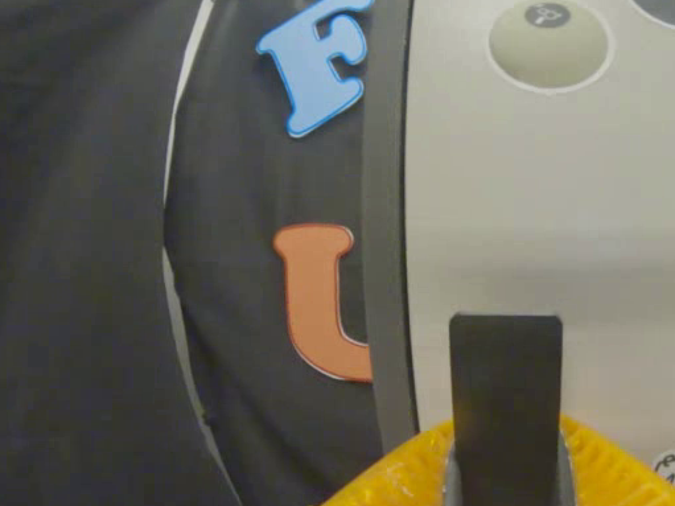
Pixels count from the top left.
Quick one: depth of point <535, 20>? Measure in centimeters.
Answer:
13
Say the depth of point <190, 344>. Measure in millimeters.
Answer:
1043
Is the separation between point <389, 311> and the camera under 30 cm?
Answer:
Yes.
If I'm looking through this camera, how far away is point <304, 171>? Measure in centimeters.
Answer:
90
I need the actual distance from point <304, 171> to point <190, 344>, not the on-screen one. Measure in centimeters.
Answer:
56
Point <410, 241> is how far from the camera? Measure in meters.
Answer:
0.15
